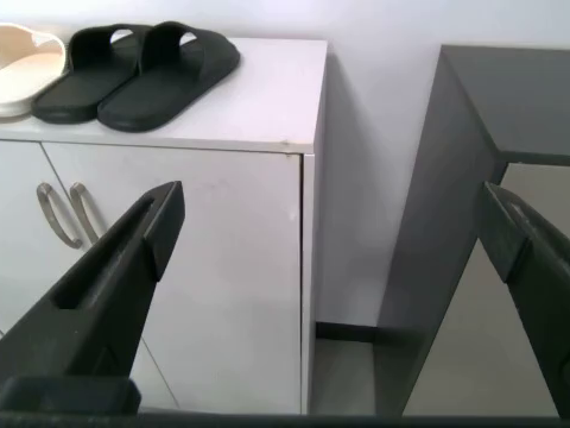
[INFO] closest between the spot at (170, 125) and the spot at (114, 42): The spot at (170, 125)
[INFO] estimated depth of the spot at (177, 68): 458 millimeters
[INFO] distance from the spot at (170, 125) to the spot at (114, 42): 185 millimeters
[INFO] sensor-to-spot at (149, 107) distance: 404 millimeters
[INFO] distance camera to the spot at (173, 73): 450 millimeters
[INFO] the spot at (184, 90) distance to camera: 423 millimeters
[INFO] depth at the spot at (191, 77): 443 millimeters
